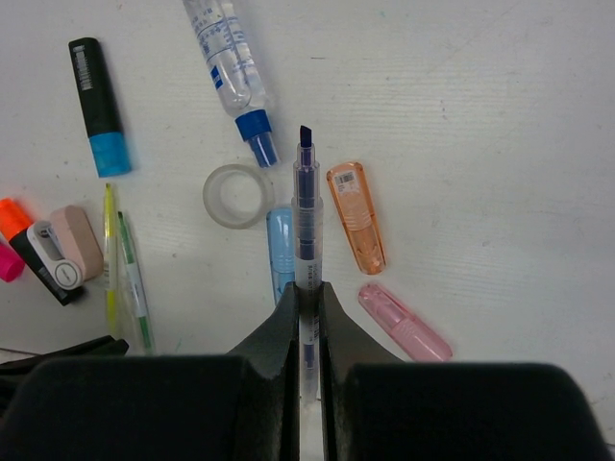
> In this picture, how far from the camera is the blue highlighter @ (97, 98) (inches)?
11.4 in
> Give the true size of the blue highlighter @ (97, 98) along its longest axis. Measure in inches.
4.1 in
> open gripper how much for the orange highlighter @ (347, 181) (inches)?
1.0 in
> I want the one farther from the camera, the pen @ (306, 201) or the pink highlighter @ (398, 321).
the pink highlighter
